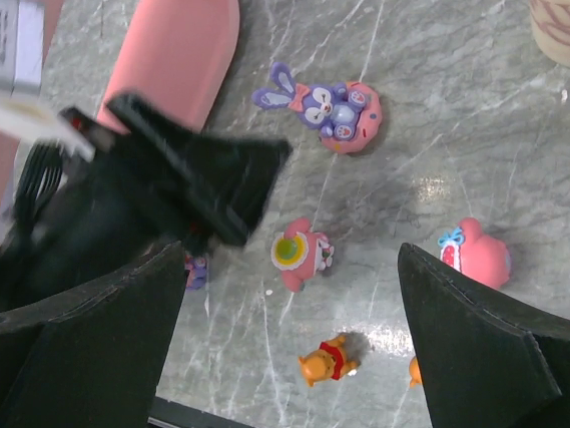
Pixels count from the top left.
The straight-line distance between the pink-and-white egg-like toy located at (x=478, y=251) and point (x=104, y=401) is 214 mm.
The pink-and-white egg-like toy located at (x=478, y=251) is at a depth of 235 mm.
Between point (x=257, y=195) and point (x=104, y=401), the lens is nearest to point (x=104, y=401).
Along the camera's viewing axis, point (x=53, y=211) is 196 mm out.
Point (x=200, y=220) appears at a camera distance of 217 mm.
Point (x=486, y=200) lies at roughly 279 mm from the camera.
